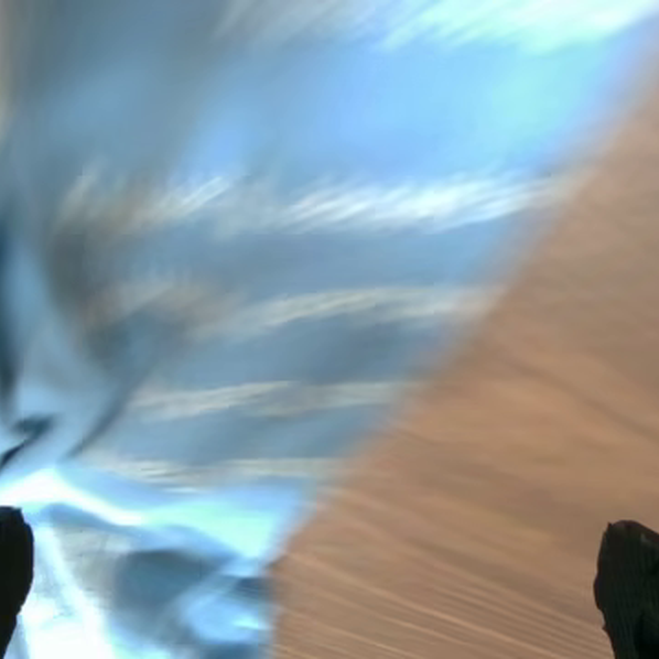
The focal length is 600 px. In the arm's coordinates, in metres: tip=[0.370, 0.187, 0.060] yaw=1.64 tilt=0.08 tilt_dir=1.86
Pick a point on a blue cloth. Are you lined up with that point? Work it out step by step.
Blue cloth: at (130, 226)
Where the gripper would land: (295, 350)
Offset right in the image ≈ -0.038 m
Offset up in the image ≈ 0.034 m
Image right, in the arm's axes = (cos(yaw), sin(yaw)) = (cos(1.64), sin(1.64)) = (-0.069, 0.998)
Image up, in the arm's axes = (-sin(yaw), cos(yaw)) = (-0.998, -0.069)
Move = offset right · image right + offset up · image up = -0.038 · (-0.069, 0.998) + 0.034 · (-0.998, -0.069) = (-0.031, -0.040) m
Target = tip + move = (0.370, 0.187) + (-0.031, -0.040) = (0.339, 0.147) m
Distance to move = √((-0.031)² + (-0.040)²) = 0.051 m
Lined up (within 0.02 m)? 0.051 ≥ 0.02, so no
